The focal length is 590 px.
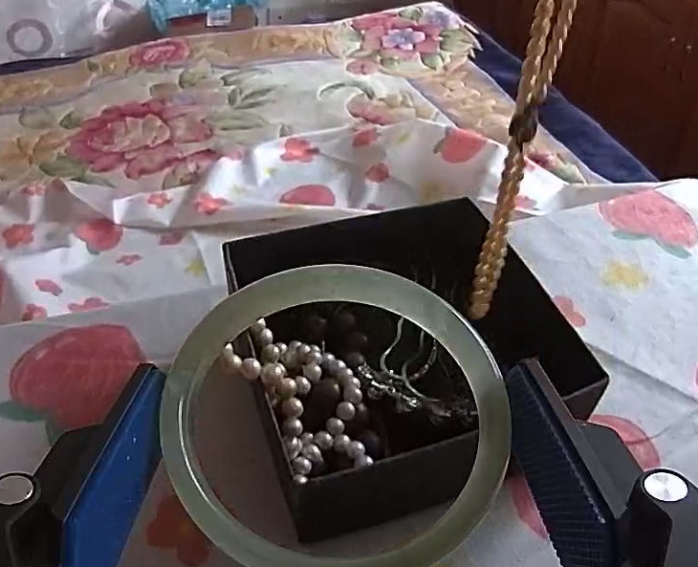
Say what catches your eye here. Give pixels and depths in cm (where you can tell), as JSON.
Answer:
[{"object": "bead necklace", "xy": [537, 68]}, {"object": "jade bangle", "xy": [337, 424]}, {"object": "black box", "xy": [542, 336], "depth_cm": 25.0}]

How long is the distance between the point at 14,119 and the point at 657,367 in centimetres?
117.0

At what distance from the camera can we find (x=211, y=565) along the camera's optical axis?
212 mm

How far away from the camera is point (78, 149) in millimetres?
946

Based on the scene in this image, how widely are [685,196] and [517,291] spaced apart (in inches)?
9.62

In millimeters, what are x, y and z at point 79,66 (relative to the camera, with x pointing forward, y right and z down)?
(1166, -611, -479)

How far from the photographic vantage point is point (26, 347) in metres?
0.284

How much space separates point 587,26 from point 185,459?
1.796m

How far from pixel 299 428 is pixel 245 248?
0.091 m

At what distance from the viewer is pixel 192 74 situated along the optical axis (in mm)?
1151

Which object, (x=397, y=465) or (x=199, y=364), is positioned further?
(x=397, y=465)

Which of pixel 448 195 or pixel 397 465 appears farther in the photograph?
pixel 448 195

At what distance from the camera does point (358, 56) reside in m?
1.242

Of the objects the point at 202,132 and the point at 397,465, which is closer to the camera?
the point at 397,465

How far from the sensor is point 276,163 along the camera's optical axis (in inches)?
35.77

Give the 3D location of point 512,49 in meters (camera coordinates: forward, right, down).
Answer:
(1.914, 0.585, -0.819)

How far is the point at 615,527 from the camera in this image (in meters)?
0.068

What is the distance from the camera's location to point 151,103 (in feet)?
3.514
